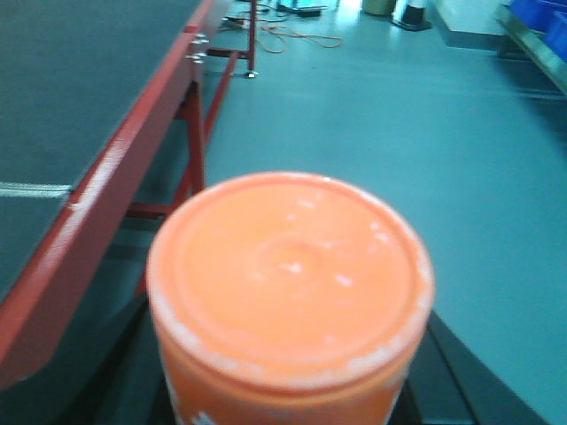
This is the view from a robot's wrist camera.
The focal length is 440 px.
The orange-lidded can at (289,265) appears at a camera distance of 0.08 metres.
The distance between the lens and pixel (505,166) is 2.07 metres.
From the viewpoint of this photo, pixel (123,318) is 0.10 metres away.
